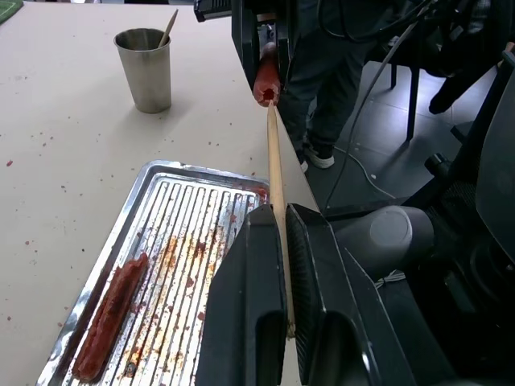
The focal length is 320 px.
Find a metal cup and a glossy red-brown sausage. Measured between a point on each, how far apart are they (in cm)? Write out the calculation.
Metal cup: pixel (146, 62), depth ≈ 35.8 cm
Glossy red-brown sausage: pixel (108, 321), depth ≈ 22.0 cm
Gap across the image ≈ 23.9 cm
Depth gap = 35.8 − 22.0 = 13.8 cm
Straight-line distance = √(gap across the image² + depth gap²) = √(23.9² + 13.8²) = 27.6 cm
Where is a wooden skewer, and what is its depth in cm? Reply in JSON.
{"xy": [274, 156], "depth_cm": 12.6}
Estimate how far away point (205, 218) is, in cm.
29.7
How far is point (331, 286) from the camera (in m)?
0.062
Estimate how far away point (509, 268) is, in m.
0.337
